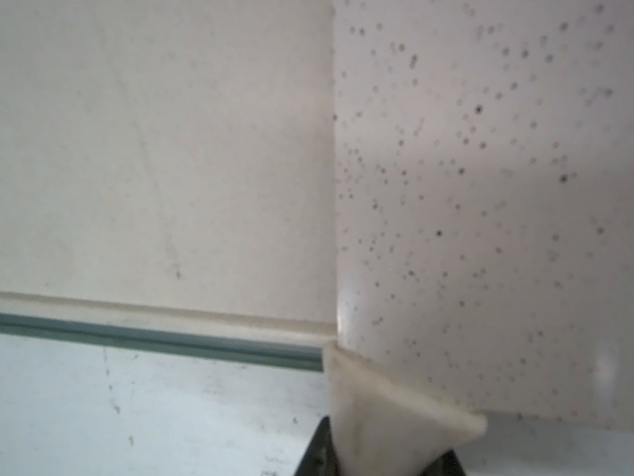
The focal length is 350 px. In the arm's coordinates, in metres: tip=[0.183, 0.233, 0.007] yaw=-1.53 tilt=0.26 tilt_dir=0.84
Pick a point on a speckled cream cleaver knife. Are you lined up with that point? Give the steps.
Speckled cream cleaver knife: pixel (554, 65)
Where the gripper would land: (370, 438)
Gap right in the image ≈ 0.033 m
Gap up in the image ≈ 0.086 m
Image right, in the arm's axes = (cos(yaw), sin(yaw)) = (cos(-1.53), sin(-1.53)) = (0.041, -0.999)
Image up, in the arm's axes = (-sin(yaw), cos(yaw)) = (0.999, 0.041)
Move = gap right × image right + gap up × image up = 0.033 × (0.041, -0.999) + 0.086 × (0.999, 0.041) = (0.087, -0.029) m
New position = tip + move = (0.183, 0.233) + (0.087, -0.029) = (0.270, 0.204) m
Distance to move = √(0.087² + (-0.029)²) = 0.092 m
Lined up (within 0.02 m)? 0.092 ≥ 0.02, so no
